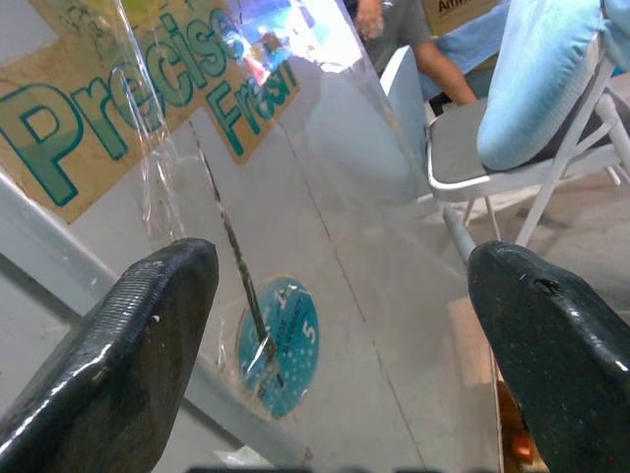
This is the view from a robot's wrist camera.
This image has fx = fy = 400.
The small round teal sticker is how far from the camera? About 0.225 metres
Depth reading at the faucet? No faucet visible
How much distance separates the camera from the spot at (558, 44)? About 0.577 metres
